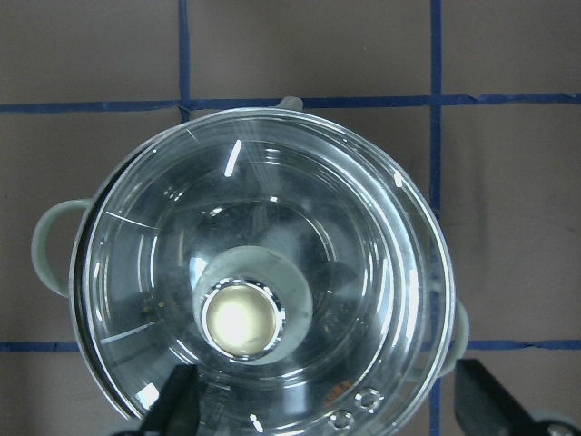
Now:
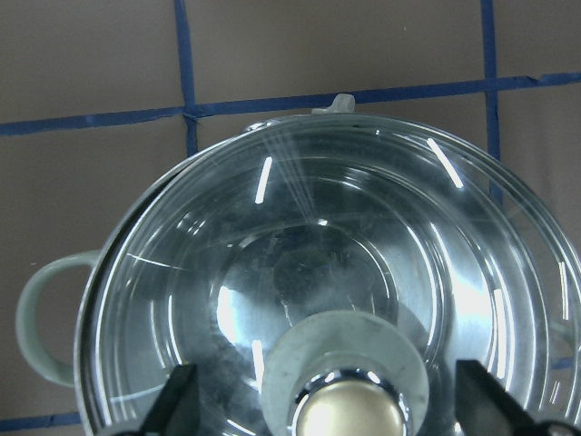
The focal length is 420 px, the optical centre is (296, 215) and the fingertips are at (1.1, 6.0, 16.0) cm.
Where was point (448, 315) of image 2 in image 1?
[374, 286]
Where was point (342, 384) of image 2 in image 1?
[244, 288]
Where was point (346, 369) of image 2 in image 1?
[249, 279]
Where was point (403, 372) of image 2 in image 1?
[293, 294]
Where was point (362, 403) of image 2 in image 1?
[256, 304]
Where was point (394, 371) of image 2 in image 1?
[286, 291]
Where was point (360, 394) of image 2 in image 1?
[255, 297]
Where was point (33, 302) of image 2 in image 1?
[45, 231]
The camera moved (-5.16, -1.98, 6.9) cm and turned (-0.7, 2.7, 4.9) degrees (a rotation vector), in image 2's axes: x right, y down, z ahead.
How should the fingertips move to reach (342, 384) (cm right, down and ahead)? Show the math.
In image 1: (244, 288)
Lens distortion: small
With the camera's turn undone = (244, 288) rotated by (0.7, -2.7, -4.9) degrees = (230, 288)
Disparity in x = 230 - 342 = -112 px
Pixels from centre = 230 - 296 = -66 px
Depth = (focal length · move right - pixels from centre · move ahead) / disparity = (420 · (-5.16) - (-66) · 6.9) / (-112) = (-2167.2 - (-455.4)) / (-112) = -1711.8 / (-112) = 15.3 cm
Right of the camera = (x - centre x) · depth / focal length = (342 - 296) · 15.3 / 420 = 1.7 cm
Down from the camera = (y - centre y) · depth / focal length = (384 - 215) · 15.3 / 420 = 6.2 cm
From the fingertips = (right, down, depth) - fingertips = (1.7, 6.2, 15.3) - (1.1, 6.0, 16.0) = (0.6, 0.2, -0.7) cm
If I closed now, would that point be between the fingertips? yes
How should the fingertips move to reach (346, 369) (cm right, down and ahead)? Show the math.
In image 1: (249, 279)
Lens distortion: small
With the camera's turn undone = (249, 279) rotated by (0.7, -2.7, -4.9) degrees = (234, 279)
Disparity in x = 234 - 346 = -112 px
Pixels from centre = 234 - 296 = -62 px
Depth = (focal length · move right - pixels from centre · move ahead) / disparity = (420 · (-5.16) - (-62) · 6.9) / (-112) = (-2167.2 - (-427.8)) / (-112) = -1739.4 / (-112) = 15.5 cm
Right of the camera = (x - centre x) · depth / focal length = (346 - 296) · 15.5 / 420 = 1.8 cm
Down from the camera = (y - centre y) · depth / focal length = (369 - 215) · 15.5 / 420 = 5.7 cm
From the fingertips = (right, down, depth) - fingertips = (1.8, 5.7, 15.5) - (1.1, 6.0, 16.0) = (0.7, -0.3, -0.5) cm
If I closed now, would that point be between the fingertips? yes
